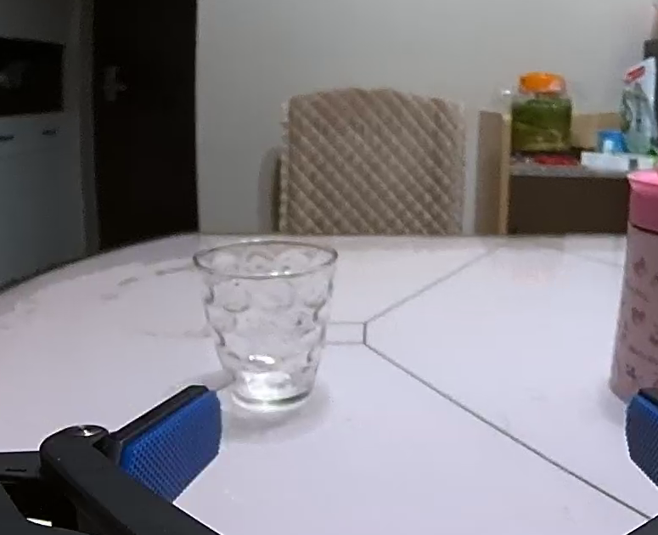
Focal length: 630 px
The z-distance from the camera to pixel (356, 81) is 1526 mm.
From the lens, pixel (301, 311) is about 356 mm away.
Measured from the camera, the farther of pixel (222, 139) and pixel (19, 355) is pixel (222, 139).
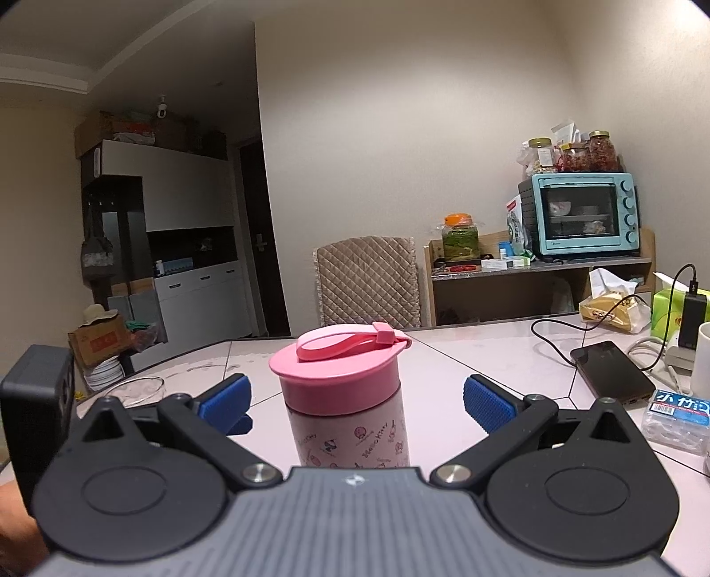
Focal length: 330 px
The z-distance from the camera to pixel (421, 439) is 319 mm.
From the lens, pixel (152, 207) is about 2115 mm away.
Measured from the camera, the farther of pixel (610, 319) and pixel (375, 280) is pixel (375, 280).
